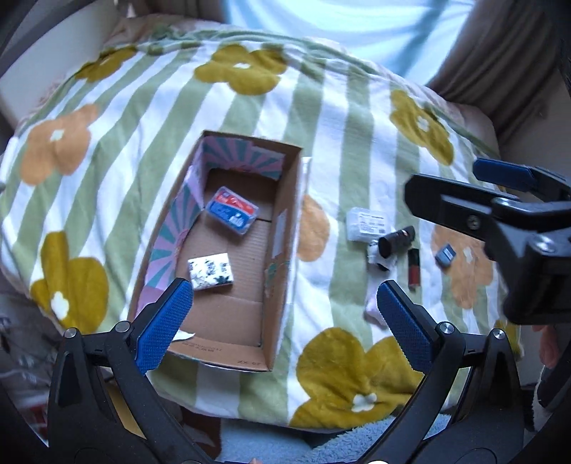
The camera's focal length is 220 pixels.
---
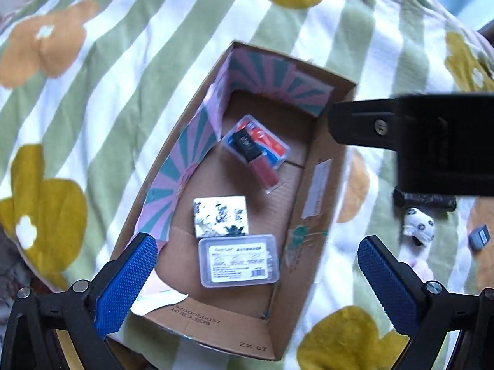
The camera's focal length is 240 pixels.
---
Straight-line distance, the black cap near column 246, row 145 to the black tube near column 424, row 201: 0.302 m.
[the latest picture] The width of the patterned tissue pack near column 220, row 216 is 0.067 m.
